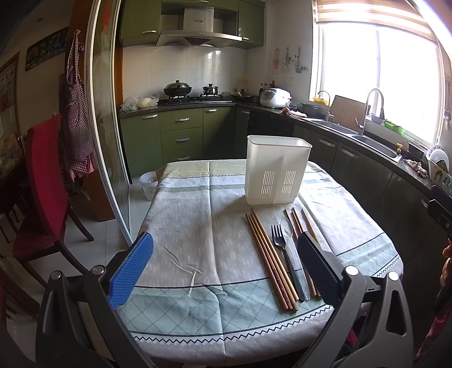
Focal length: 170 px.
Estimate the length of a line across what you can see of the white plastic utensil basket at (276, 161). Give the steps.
Actual size ≈ 16.2 cm
Edges: (276, 203), (280, 136)
Size in the image = √((280 − 276)² + (203 − 136)²) = 67 px
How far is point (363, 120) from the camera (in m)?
0.972
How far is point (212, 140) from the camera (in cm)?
194.2
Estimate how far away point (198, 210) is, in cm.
39.9
